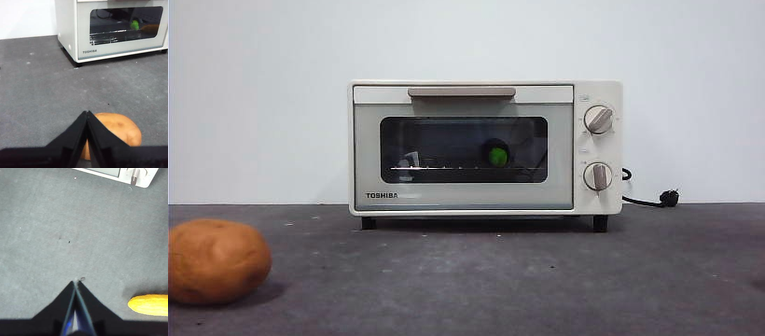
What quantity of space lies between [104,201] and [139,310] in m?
0.248

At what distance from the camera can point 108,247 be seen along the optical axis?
0.404 meters

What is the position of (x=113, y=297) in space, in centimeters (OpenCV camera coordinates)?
(6.4, 10.0, 39.4)

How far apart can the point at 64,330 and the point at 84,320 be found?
0.014 metres

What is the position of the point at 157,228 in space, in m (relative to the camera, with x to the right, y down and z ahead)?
(0.161, -0.051, 0.401)

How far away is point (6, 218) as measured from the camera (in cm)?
42.8

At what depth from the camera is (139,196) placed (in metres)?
0.411

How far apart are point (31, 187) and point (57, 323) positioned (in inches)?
16.81

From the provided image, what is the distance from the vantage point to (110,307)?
0.392 meters

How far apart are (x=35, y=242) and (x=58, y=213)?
0.289 ft

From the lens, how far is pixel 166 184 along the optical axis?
40.9 centimetres

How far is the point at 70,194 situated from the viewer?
423 millimetres

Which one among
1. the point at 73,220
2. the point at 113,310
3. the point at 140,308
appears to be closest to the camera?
the point at 140,308

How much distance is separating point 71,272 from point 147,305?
0.563 ft

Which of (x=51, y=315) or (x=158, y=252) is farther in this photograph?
(x=158, y=252)

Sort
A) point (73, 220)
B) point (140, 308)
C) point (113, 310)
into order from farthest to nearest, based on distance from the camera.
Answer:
point (73, 220)
point (113, 310)
point (140, 308)

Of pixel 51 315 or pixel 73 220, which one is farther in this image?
pixel 73 220

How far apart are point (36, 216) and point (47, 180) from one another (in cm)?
9.2

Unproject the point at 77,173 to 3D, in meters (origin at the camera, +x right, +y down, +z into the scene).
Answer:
(-0.015, -0.189, 0.427)

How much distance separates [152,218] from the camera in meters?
0.404

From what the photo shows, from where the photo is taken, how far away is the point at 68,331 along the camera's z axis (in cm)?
9.8

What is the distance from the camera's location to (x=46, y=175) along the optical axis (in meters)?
0.432

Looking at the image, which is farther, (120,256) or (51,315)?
(120,256)
